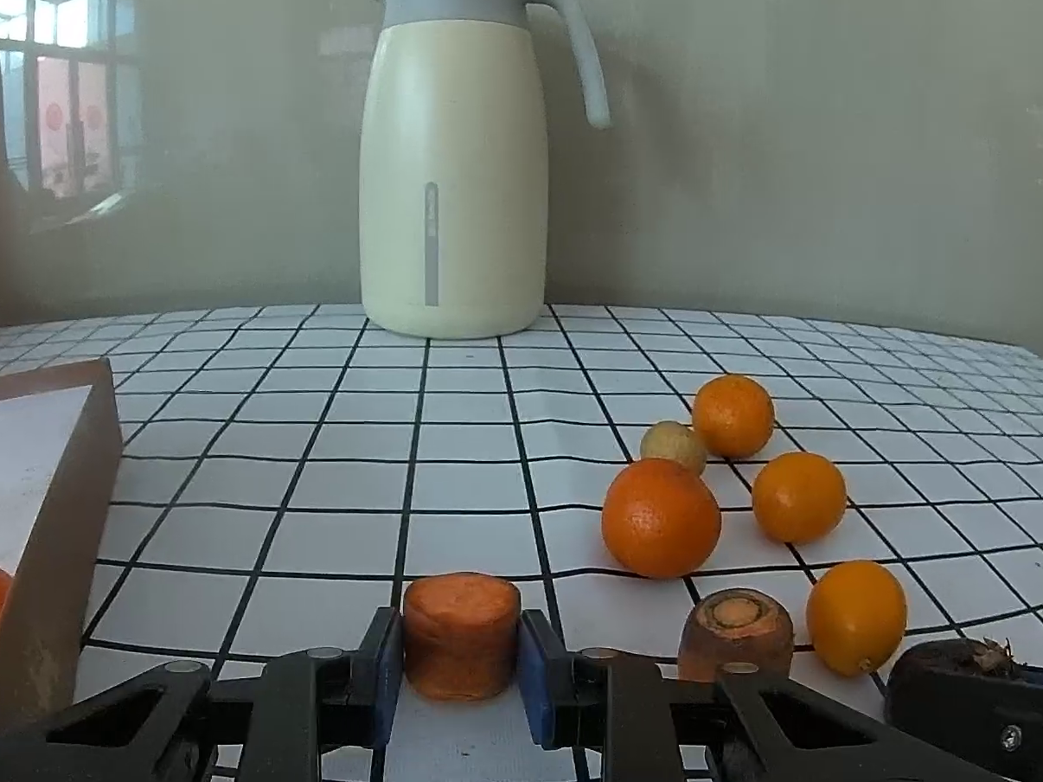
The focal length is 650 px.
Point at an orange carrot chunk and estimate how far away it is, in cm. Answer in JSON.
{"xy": [459, 635], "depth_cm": 13.9}
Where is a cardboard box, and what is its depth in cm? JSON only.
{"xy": [55, 531], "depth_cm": 15.8}
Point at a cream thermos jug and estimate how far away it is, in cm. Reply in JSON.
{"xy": [453, 159], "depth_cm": 37.2}
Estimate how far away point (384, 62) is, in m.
0.364
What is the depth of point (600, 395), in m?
0.345
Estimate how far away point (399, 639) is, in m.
0.136
